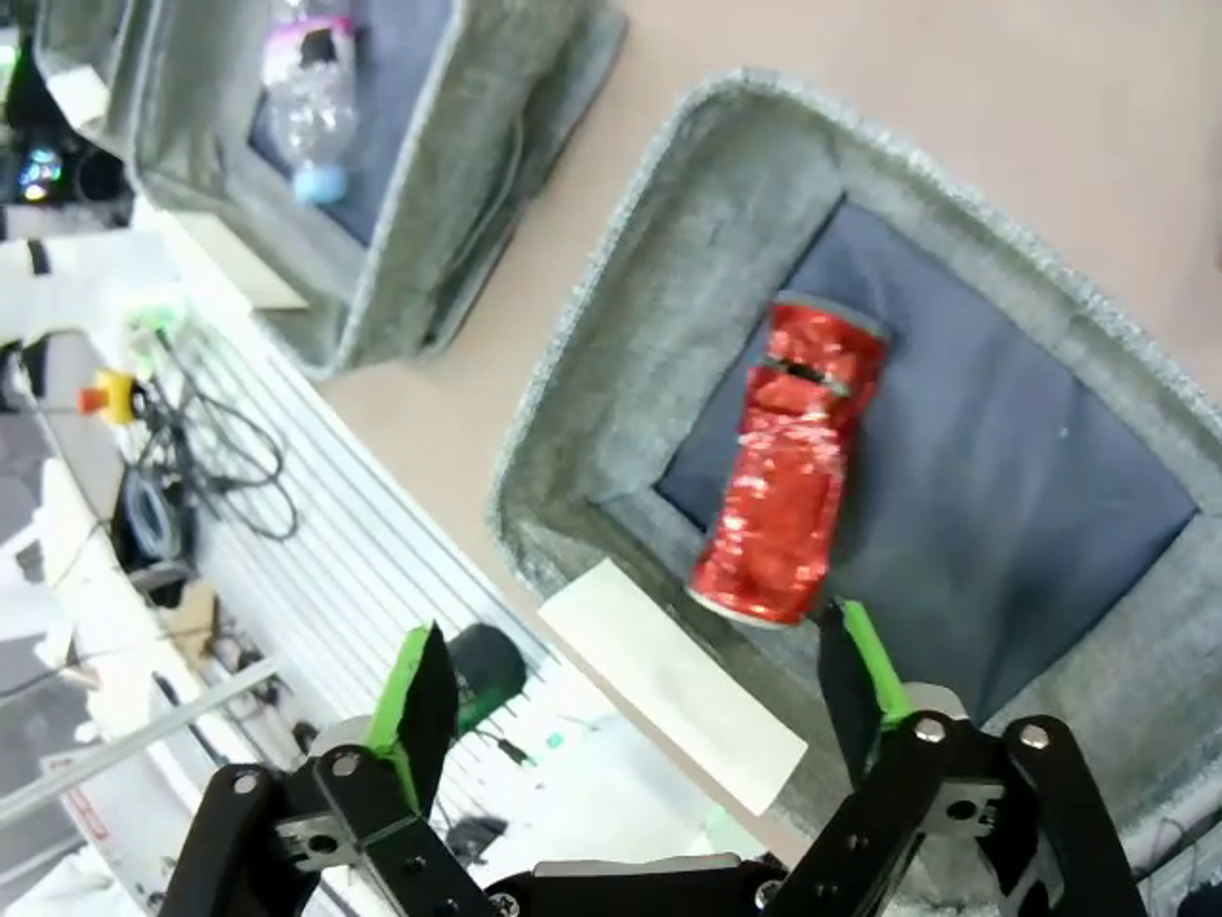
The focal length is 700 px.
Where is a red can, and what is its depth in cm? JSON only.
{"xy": [793, 465], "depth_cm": 25.0}
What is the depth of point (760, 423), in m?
0.252
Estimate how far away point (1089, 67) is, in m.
0.206
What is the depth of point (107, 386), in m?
0.792
